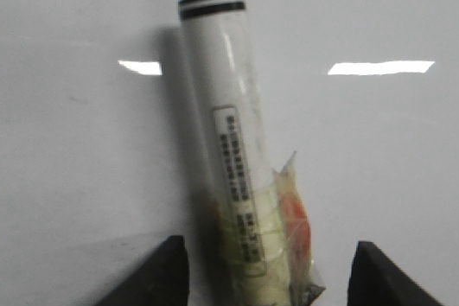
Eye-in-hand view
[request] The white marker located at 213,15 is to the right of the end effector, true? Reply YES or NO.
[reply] NO
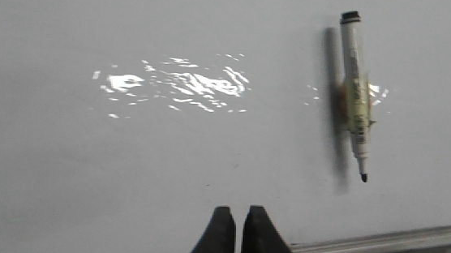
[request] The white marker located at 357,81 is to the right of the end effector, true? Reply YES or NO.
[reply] YES
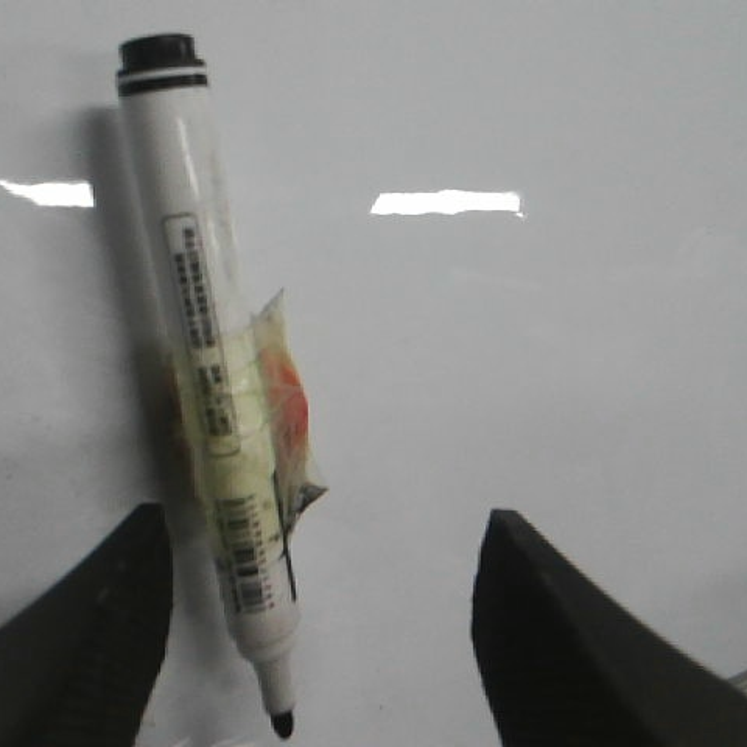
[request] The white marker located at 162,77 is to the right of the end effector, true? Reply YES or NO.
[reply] NO
